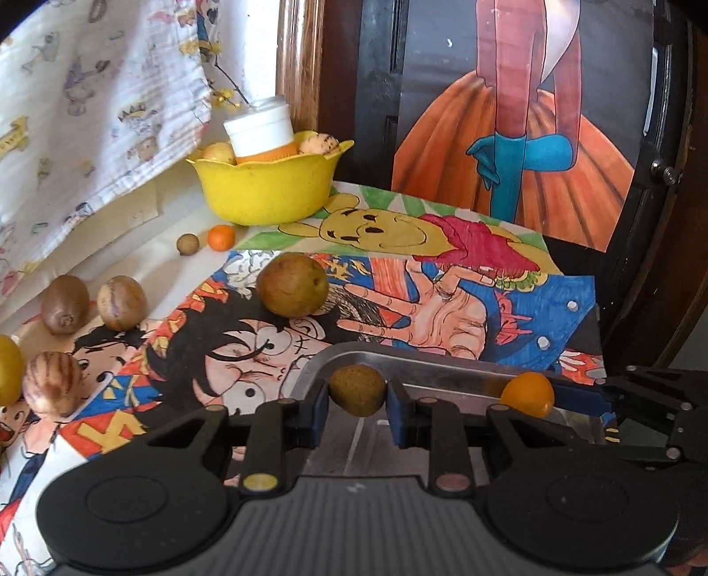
In this image, the depth of the yellow bowl at pixel 266,191 is roughly 34.6 cm.
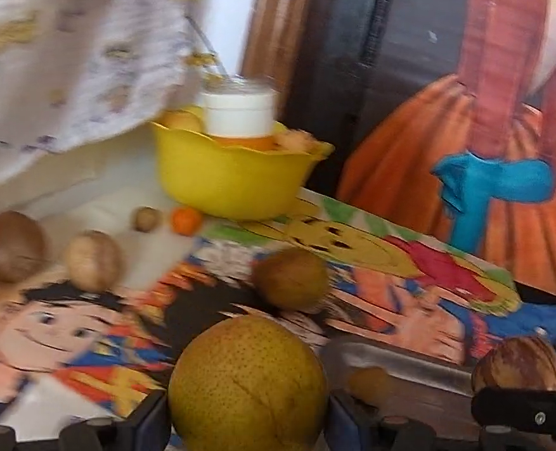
In this image, the depth of the small orange at pixel 186,222 is roughly 47.4 cm.
